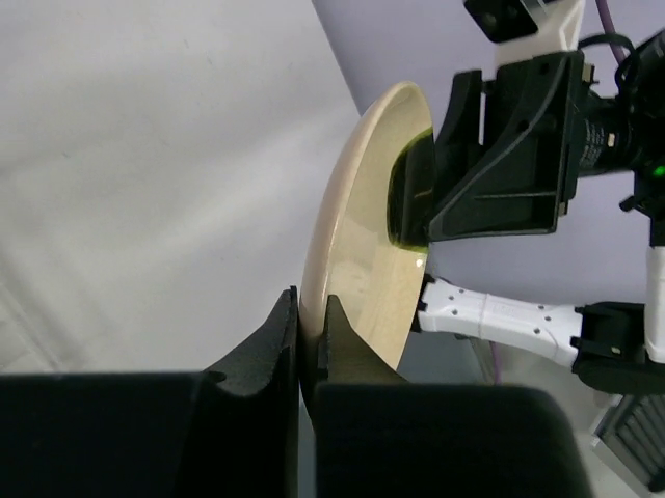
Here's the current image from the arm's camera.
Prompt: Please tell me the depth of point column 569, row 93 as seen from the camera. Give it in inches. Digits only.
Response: 8.7

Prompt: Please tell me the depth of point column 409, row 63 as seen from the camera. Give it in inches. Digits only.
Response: 28.1

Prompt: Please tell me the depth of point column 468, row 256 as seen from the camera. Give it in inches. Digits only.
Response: 33.9

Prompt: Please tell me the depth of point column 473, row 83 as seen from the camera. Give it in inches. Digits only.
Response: 10.8

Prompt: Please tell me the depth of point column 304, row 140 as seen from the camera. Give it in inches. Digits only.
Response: 26.0

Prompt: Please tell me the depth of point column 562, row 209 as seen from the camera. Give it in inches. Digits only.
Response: 9.9

